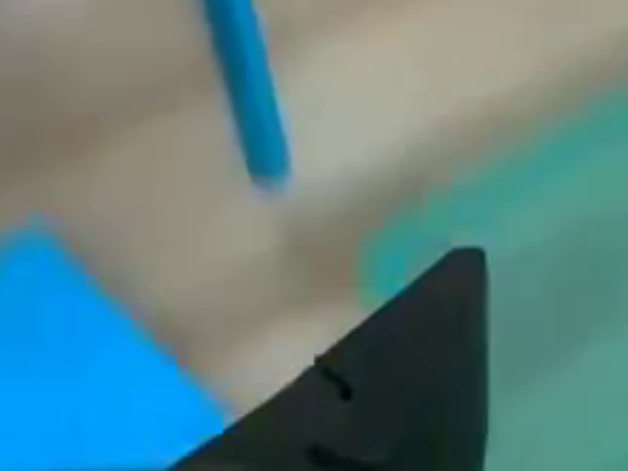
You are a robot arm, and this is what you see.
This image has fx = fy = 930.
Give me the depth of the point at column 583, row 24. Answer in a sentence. The distance between the lens and the point at column 583, row 24 is 30.7cm.
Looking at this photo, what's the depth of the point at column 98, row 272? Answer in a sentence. The point at column 98, row 272 lies at roughly 28.3cm from the camera.
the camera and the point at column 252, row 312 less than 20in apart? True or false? true
